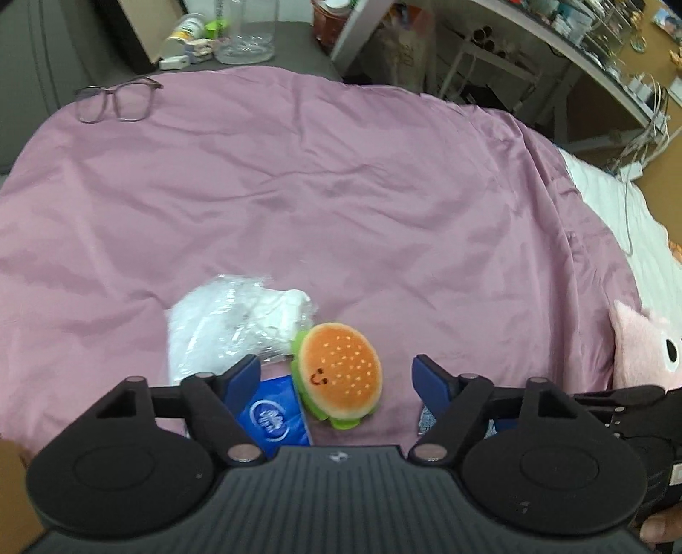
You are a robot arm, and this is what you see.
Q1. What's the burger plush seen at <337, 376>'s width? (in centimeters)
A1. 5.1 cm

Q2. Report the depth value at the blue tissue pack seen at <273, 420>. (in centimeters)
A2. 16.4 cm

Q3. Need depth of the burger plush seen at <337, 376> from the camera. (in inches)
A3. 6.7 in

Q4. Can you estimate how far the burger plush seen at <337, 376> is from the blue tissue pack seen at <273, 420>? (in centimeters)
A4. 4.4 cm

